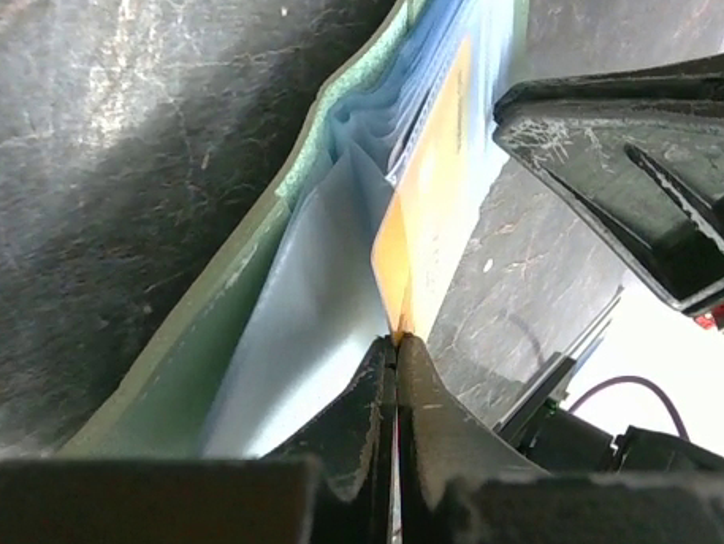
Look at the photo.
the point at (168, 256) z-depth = 0.109 meters
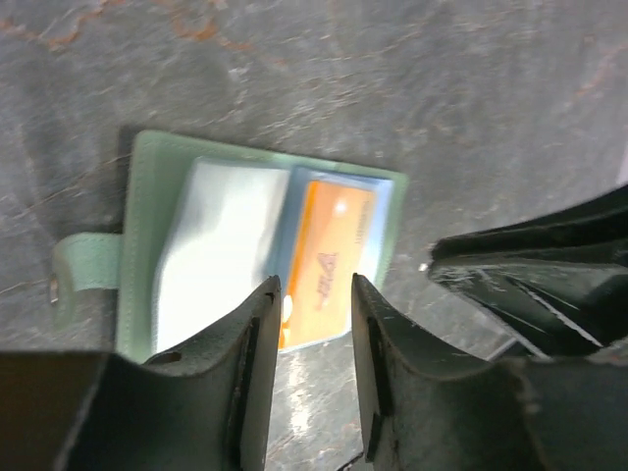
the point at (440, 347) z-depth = 0.085 meters
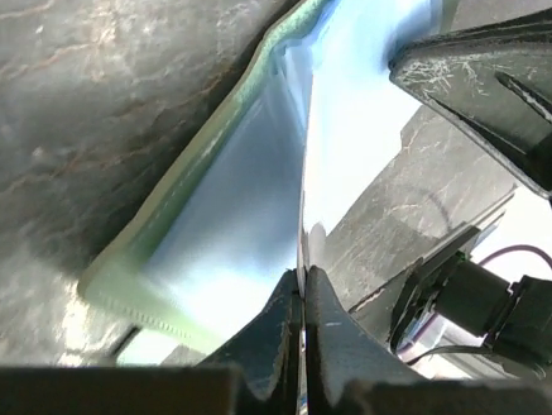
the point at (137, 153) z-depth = 0.115 meters
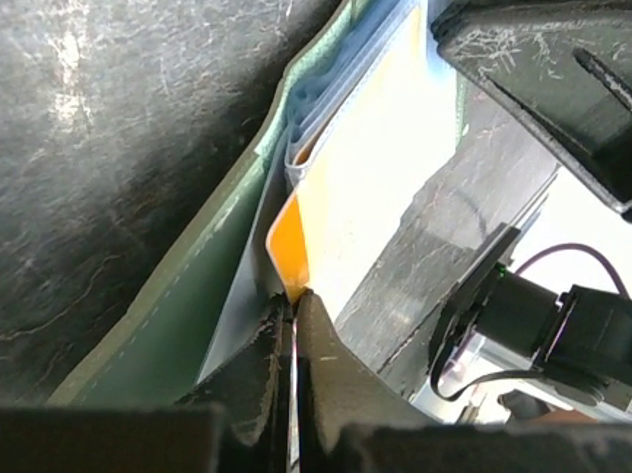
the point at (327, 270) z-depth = 0.158 meters
